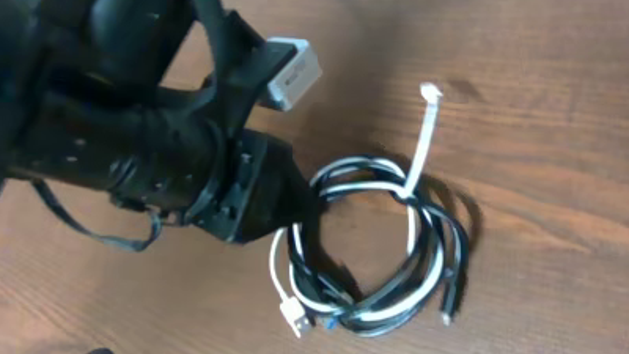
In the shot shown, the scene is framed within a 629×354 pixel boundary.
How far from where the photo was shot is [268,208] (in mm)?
305

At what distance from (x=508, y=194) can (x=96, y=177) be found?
24.3cm

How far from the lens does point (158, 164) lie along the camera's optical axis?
0.271 m

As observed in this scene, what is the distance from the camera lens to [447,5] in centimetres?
40.1

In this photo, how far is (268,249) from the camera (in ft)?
1.349

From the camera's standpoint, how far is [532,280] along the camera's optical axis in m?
0.301

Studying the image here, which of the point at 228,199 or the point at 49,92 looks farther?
the point at 228,199

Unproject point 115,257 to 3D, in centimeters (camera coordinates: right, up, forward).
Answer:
(-18.8, -7.7, 50.1)

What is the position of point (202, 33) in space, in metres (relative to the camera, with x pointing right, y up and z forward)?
(-0.113, 0.146, 0.544)

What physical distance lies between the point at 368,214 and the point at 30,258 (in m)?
0.396

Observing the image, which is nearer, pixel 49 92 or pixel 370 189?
pixel 49 92

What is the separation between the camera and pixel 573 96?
326mm

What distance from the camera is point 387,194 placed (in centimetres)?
37.2

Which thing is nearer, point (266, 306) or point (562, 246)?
point (562, 246)

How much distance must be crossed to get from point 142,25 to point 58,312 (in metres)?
0.385

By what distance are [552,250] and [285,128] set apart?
0.786 ft

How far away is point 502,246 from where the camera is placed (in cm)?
31.7

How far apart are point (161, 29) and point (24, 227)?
1.471 ft

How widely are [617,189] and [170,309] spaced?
357 mm

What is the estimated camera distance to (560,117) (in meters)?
0.326

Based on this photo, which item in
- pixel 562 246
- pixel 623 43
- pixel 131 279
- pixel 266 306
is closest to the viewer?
pixel 562 246

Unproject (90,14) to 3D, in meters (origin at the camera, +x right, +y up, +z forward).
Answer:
(-0.093, 0.067, 0.227)

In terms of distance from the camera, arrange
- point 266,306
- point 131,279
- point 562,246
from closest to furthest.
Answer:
point 562,246, point 266,306, point 131,279
